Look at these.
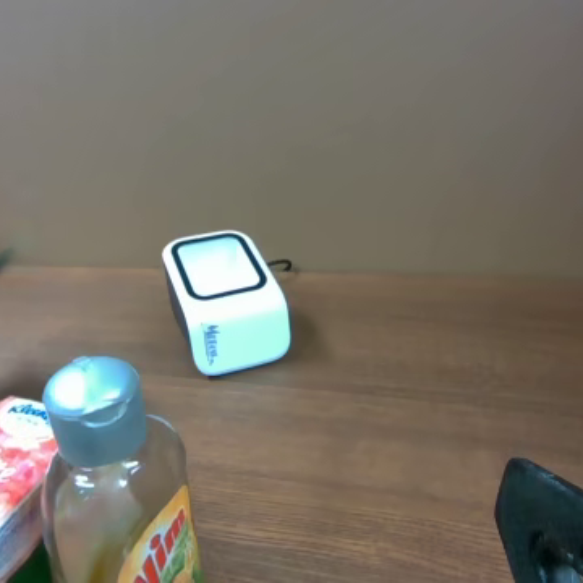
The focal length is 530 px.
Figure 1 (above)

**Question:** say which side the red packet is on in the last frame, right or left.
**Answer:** left

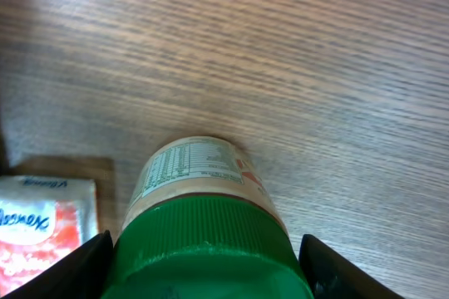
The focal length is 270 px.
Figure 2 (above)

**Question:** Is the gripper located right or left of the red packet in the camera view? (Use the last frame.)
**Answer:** right

